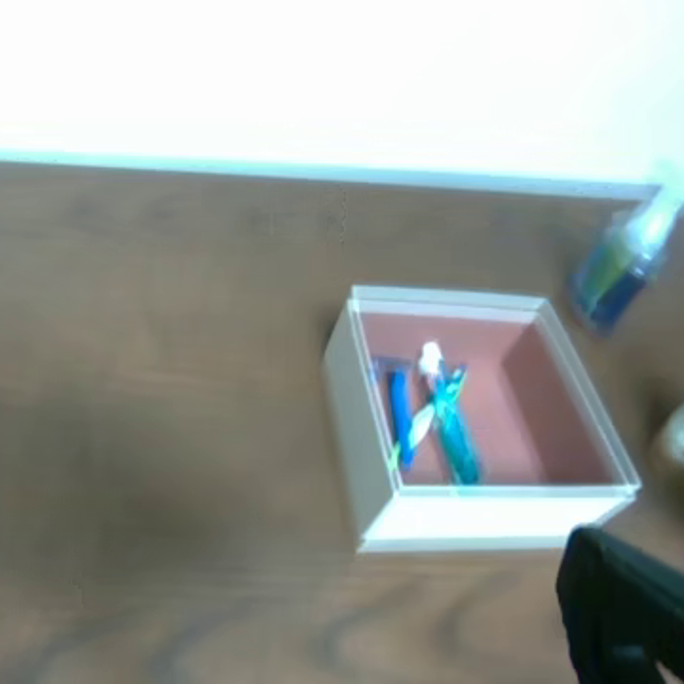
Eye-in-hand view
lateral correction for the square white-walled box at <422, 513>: right
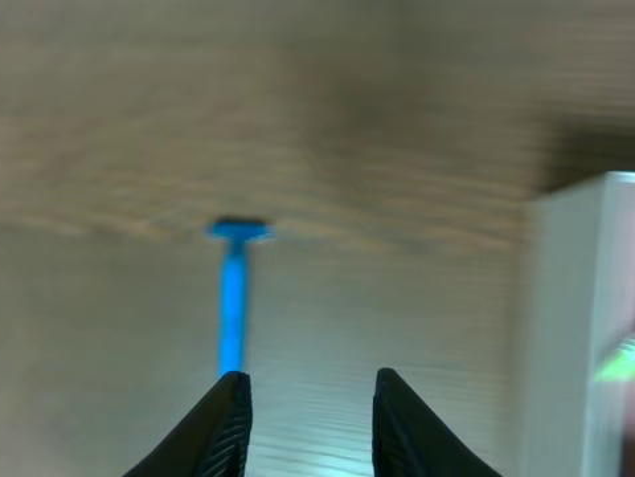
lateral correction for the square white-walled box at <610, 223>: right
